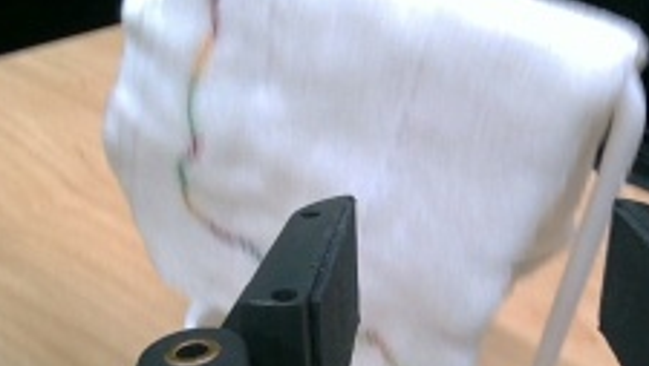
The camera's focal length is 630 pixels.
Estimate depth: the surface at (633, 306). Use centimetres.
approximately 8.5 centimetres
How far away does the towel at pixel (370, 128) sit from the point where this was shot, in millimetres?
approximately 175 millimetres
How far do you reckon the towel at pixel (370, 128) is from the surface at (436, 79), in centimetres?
approximately 2.5 centimetres
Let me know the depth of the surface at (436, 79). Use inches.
approximately 6.3 inches
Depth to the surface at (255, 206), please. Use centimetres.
approximately 20.5 centimetres
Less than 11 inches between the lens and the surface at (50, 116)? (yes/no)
no
